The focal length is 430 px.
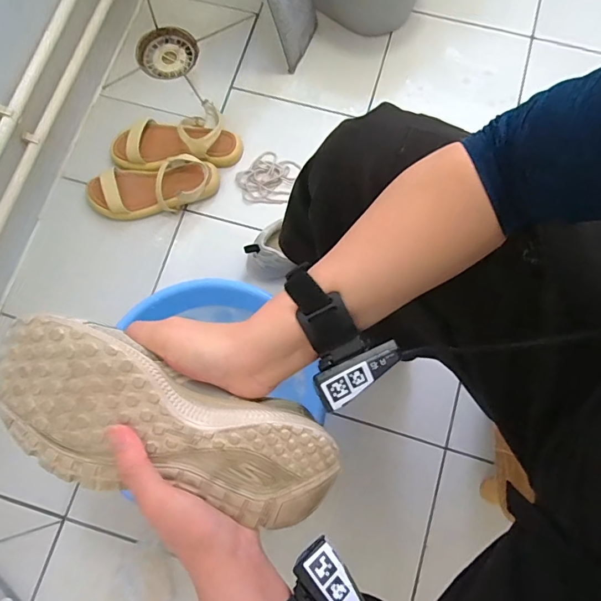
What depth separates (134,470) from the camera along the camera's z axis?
27.8cm

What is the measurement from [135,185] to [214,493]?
719 mm

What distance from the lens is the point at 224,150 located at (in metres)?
0.886

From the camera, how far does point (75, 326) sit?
0.292 m

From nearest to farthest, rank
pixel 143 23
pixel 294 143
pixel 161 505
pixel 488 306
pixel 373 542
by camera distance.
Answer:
pixel 161 505
pixel 488 306
pixel 373 542
pixel 294 143
pixel 143 23

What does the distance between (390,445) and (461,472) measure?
5.18 inches

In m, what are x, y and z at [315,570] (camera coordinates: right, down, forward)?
(0.010, 0.185, 0.294)

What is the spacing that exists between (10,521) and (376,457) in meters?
0.670

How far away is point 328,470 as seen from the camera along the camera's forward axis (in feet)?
1.069

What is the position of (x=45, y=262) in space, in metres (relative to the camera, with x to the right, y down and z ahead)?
(-0.525, -0.078, 0.880)

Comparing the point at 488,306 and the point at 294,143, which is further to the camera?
the point at 294,143

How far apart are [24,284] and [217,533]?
776mm

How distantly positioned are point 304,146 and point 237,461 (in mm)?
735

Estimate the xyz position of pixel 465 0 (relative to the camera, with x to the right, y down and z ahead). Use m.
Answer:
(0.467, -0.850, 1.214)

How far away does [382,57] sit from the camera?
0.940m

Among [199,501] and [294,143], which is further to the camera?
[294,143]

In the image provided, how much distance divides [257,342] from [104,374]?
0.104 meters

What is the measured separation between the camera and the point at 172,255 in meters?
0.852

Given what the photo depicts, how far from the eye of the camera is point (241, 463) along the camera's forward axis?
30.7 cm

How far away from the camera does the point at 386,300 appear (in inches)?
12.31

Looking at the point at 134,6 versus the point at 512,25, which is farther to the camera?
the point at 512,25

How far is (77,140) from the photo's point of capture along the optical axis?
898mm

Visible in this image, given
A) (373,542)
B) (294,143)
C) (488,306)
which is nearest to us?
(488,306)
